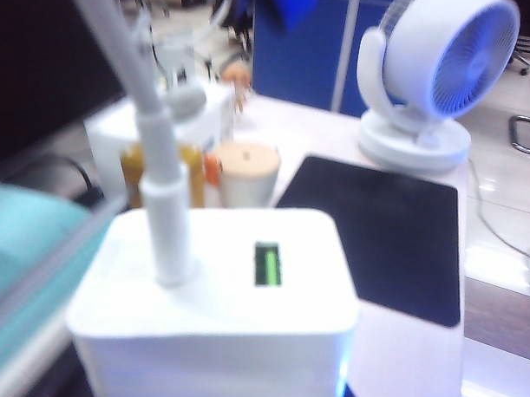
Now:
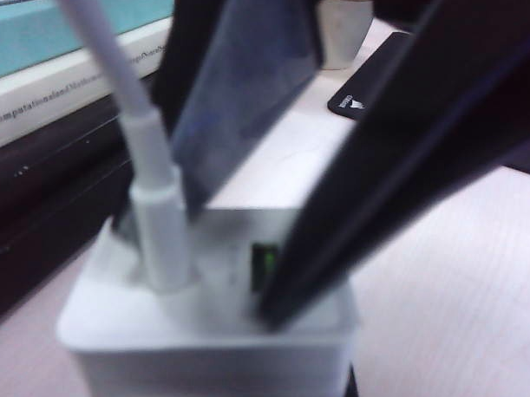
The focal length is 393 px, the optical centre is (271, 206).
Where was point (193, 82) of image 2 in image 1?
out of view
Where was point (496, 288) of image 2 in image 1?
out of view
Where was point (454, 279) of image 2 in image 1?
out of view
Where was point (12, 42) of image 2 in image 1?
[39, 323]
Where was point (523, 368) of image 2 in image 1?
out of view
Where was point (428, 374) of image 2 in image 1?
out of view
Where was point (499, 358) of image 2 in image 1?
out of view
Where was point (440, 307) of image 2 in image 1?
out of view
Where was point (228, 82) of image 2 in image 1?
out of view
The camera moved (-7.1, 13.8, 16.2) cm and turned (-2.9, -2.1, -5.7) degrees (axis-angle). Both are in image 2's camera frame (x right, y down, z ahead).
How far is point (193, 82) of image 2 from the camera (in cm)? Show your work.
In image 1: out of view, so can't triangulate
Depth by eye ≈ 6.6 cm
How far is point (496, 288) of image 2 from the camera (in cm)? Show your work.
In image 1: out of view, so can't triangulate
Depth by eye ≈ 21.1 cm
